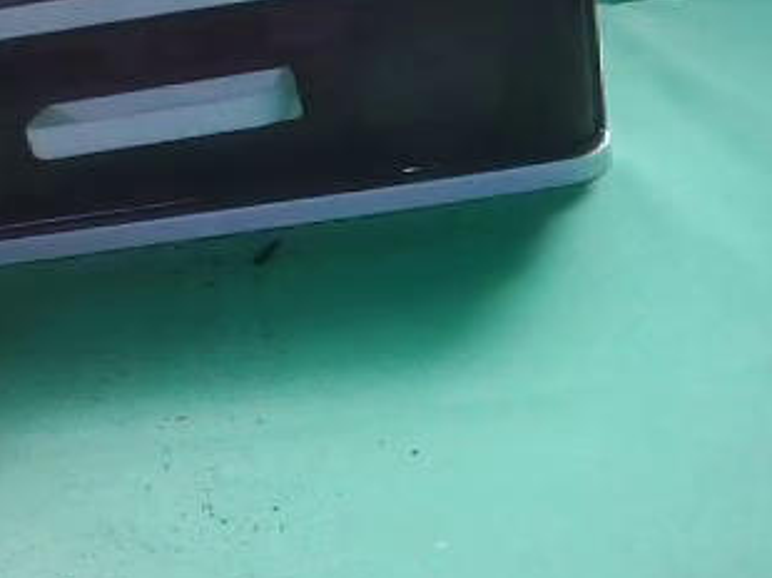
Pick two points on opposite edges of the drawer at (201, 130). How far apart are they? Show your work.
True size: about 8.4 cm
Edge pixels: (182, 13), (218, 230)
Size in pixels = sqrt((218 - 182)^2 + (230 - 13)^2) = 220 px
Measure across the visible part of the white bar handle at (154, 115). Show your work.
True size: about 9.9 cm
Edge pixels: (27, 136), (298, 93)
Size in pixels = sqrt((298 - 27)^2 + (136 - 93)^2) = 274 px
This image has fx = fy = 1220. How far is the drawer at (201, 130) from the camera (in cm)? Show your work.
Distance from the camera = focal length * true size / size in pixels = 1220 * 8.4 / 220 = 46.6 cm
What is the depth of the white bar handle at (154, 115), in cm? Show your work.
Distance from the camera = focal length * true size / size in pixels = 1220 * 9.9 / 274 = 44.1 cm
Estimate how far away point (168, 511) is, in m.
0.362
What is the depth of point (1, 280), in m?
0.500
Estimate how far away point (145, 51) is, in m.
0.455
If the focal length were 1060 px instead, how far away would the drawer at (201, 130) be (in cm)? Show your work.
Distance from the camera = focal length * true size / size in pixels = 1060 * 8.4 / 220 = 40.5 cm
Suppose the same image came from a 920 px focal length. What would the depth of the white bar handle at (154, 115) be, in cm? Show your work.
Distance from the camera = focal length * true size / size in pixels = 920 * 9.9 / 274 = 33.2 cm
